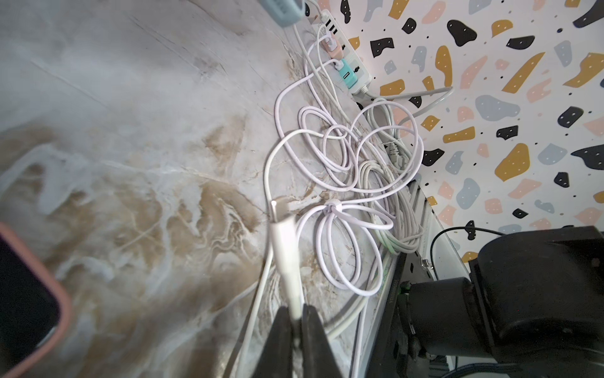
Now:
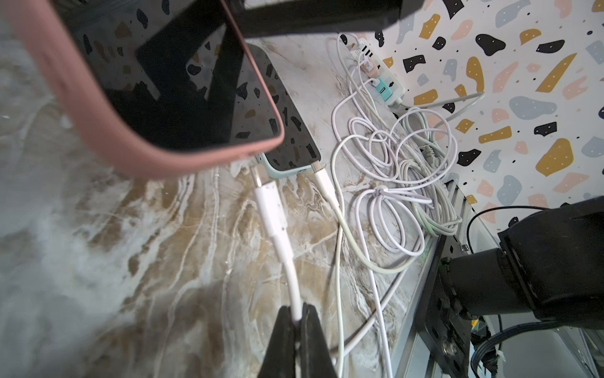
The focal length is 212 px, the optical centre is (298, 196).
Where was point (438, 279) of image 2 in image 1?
[396, 314]
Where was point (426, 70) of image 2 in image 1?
[394, 56]
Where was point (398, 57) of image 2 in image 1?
[365, 38]
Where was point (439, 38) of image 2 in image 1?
[409, 19]
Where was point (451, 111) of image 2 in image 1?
[417, 105]
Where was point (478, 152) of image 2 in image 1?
[442, 152]
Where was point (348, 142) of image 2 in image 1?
[295, 139]
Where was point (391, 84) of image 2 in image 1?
[356, 69]
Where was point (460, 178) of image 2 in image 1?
[422, 179]
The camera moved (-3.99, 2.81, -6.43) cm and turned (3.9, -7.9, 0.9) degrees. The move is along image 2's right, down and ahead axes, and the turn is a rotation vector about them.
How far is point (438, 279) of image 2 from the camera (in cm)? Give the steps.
Same point in image 1: (396, 314)
Lens distortion: small, but non-square pixels can throw off triangulation
Depth by eye: about 24.9 cm
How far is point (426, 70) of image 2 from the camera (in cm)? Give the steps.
Same point in image 1: (394, 56)
Lens distortion: small, but non-square pixels can throw off triangulation
Depth by eye: about 46.7 cm
